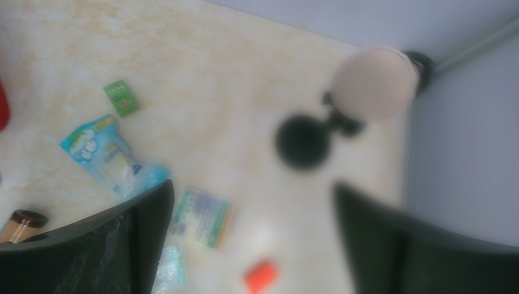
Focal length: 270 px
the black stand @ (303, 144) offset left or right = right 87 millimetres
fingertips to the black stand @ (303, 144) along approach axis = 251 millimetres
